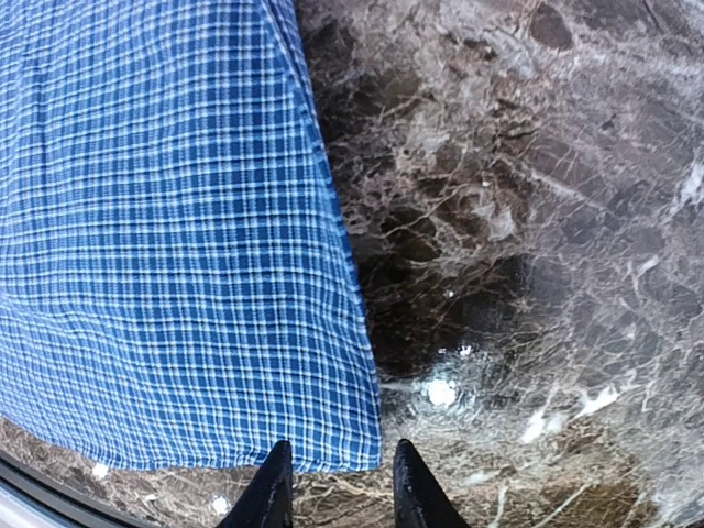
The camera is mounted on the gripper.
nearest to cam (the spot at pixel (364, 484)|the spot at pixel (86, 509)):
spot at pixel (364, 484)
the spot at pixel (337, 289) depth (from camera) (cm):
11.6
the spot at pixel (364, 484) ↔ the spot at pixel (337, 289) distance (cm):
8.5
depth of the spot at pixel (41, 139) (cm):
11.7
